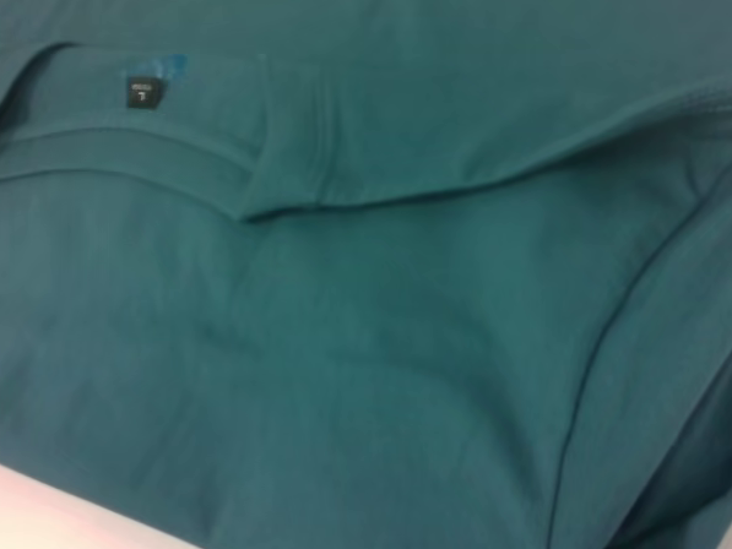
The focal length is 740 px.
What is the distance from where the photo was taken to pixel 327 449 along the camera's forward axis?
24.2 cm

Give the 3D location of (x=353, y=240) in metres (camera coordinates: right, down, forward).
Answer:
(-0.005, -0.013, 0.281)

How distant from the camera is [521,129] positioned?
282 millimetres

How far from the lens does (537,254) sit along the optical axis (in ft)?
0.824

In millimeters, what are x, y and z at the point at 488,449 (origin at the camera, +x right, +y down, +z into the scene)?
(37, 53, 225)

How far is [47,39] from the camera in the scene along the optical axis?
1.271ft

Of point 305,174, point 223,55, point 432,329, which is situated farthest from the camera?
point 223,55

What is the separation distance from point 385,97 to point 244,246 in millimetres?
87

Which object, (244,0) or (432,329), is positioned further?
(244,0)

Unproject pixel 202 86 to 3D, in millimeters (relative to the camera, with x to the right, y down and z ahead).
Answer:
(-75, -86, 342)

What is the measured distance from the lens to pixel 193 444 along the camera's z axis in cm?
25.8

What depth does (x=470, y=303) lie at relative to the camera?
254mm

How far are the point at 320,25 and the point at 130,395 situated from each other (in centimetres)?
18.2

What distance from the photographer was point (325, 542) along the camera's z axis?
0.229 m

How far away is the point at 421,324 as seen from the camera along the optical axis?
0.255m

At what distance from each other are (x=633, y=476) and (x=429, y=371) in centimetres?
6.8

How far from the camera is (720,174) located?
0.834 feet

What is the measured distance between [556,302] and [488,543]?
77 millimetres

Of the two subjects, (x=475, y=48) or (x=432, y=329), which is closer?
(x=432, y=329)

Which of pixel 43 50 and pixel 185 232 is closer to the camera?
pixel 185 232

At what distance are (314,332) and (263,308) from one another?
0.081ft

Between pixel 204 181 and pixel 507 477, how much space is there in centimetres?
17.4

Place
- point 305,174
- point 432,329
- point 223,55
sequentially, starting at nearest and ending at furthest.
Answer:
point 432,329 < point 305,174 < point 223,55
